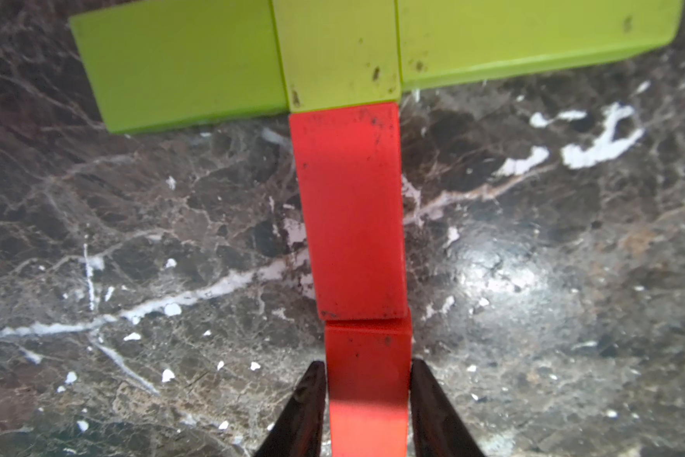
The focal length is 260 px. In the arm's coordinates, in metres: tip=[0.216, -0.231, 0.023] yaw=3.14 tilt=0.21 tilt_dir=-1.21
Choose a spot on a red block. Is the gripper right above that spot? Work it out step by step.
Red block: at (345, 141)
Spot straight below the gripper: (366, 373)
Offset right in the picture ≈ -0.004 m
Offset up in the picture ≈ 0.076 m
Picture right, in the arm's axes = (cos(yaw), sin(yaw)) = (cos(3.14), sin(3.14)) = (-1.000, 0.002)
Picture up, in the arm's axes = (-sin(yaw), cos(yaw)) = (-0.002, -1.000)
Move = offset right × picture right + offset up × picture up = -0.004 × (-1.000, 0.002) + 0.076 × (-0.002, -1.000) = (0.004, -0.076) m
New position = tip + move = (0.216, -0.231) + (0.004, -0.076) = (0.220, -0.307) m
Length of the move = √(0.004² + (-0.076)²) = 0.076 m
Lined up (within 0.02 m)? 0.076 ≥ 0.02, so no
